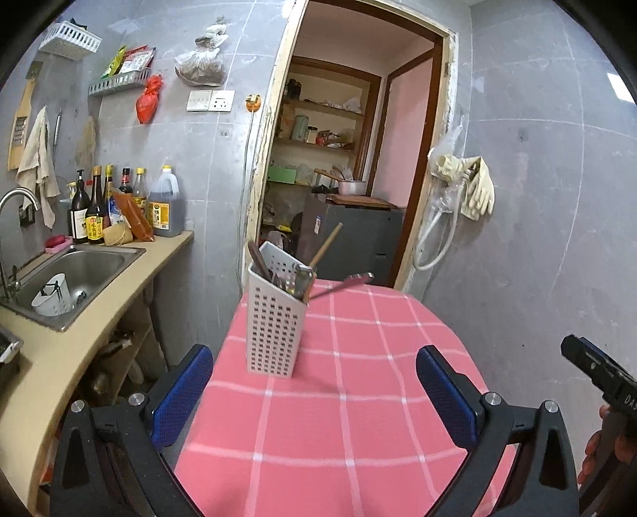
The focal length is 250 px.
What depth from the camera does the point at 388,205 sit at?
135.0 centimetres

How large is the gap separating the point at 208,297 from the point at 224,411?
79.0cm

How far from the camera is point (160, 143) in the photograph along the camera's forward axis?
673 millimetres

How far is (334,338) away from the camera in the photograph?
45.5cm

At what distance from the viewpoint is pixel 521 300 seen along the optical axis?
1.907 feet

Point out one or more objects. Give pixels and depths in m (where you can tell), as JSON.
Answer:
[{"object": "white cup holder", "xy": [52, 296]}, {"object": "steel sink", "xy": [71, 274]}, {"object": "pink checked tablecloth", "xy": [358, 397], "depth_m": 0.323}, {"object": "wooden handle", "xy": [327, 245]}, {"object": "open doorway", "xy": [350, 158], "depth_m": 2.057}, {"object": "long metal utensil", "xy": [342, 284]}]

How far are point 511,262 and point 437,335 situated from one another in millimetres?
452

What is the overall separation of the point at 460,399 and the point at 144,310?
104.1 cm

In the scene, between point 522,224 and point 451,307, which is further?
point 451,307

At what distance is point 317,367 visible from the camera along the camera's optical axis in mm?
377

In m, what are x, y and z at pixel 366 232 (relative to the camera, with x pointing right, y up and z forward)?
(0.295, 0.259, 1.370)

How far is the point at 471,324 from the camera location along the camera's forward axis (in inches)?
31.57

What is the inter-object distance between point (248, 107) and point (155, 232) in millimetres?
548

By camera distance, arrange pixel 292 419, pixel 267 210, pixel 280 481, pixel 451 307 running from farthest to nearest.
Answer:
pixel 267 210 > pixel 451 307 > pixel 292 419 > pixel 280 481

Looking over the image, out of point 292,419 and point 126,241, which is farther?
point 126,241

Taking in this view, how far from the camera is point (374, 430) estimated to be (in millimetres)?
271

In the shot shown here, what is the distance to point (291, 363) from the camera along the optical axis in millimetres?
330

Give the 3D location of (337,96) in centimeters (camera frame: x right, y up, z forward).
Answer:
(20.1, 164.4, 177.6)
